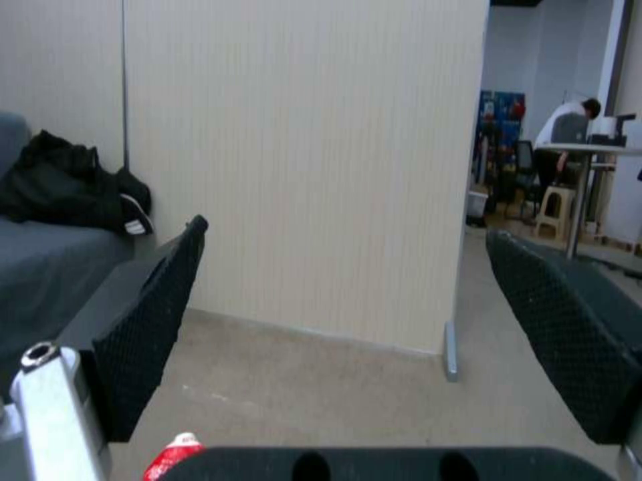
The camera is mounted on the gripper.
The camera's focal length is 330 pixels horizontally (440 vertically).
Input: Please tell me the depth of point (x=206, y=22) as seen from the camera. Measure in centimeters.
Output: 116.9 centimeters
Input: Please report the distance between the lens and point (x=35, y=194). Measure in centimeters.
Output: 105.8 centimeters
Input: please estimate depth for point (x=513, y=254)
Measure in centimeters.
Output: 10.8 centimeters
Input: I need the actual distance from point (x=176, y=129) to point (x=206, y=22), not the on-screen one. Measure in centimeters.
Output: 31.3 centimeters
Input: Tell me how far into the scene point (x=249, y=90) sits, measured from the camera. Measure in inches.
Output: 46.6 inches
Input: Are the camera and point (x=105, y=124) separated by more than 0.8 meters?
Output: yes
